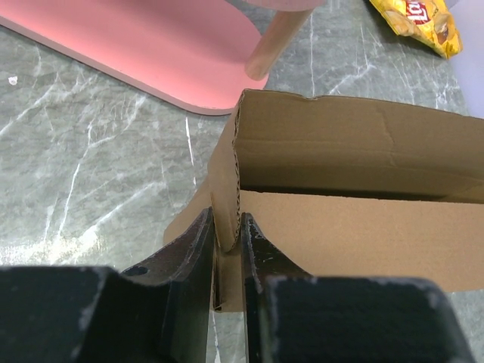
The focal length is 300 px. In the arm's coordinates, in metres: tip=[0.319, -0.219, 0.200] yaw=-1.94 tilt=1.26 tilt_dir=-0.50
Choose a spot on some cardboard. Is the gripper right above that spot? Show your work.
Cardboard: at (361, 187)
Going straight down, the gripper lands at: (166, 255)
Offset right in the image: about 0.123 m
Offset up in the image: about 0.044 m
Image right, in the arm's axes = (cos(yaw), sin(yaw)) = (cos(-1.94), sin(-1.94)) = (-0.361, -0.933)
Image up, in the arm's axes = (-sin(yaw), cos(yaw)) = (0.933, -0.361)
Move = offset right * image right + offset up * image up = 0.123 * (-0.361, -0.933) + 0.044 * (0.933, -0.361) = (-0.003, -0.131) m
Target = tip + move = (0.319, -0.219) + (-0.003, -0.131) = (0.316, -0.350) m
Length of the move = sqrt((-0.003)^2 + (-0.131)^2) = 0.131 m
Lined up (within 0.02 m)? 0.131 >= 0.02, so no
